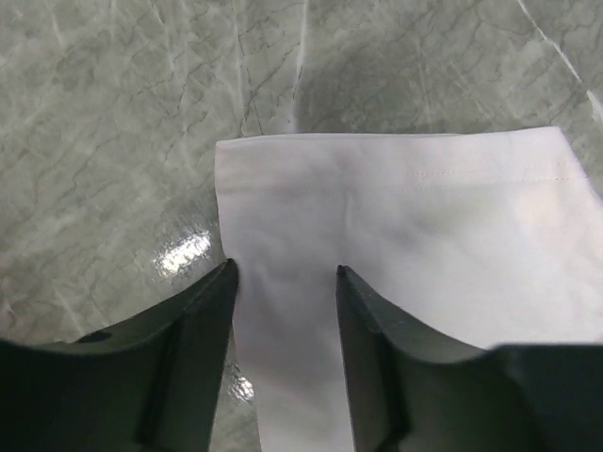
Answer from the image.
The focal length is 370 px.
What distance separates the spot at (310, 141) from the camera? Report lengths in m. 0.149 meters.
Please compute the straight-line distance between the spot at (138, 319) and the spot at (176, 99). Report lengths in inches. 3.7 inches.
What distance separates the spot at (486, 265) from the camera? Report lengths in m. 0.158 meters.
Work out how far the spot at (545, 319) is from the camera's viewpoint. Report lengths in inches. 6.4 inches.
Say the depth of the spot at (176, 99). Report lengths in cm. 14.4 centimeters.
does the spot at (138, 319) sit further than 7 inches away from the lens No.
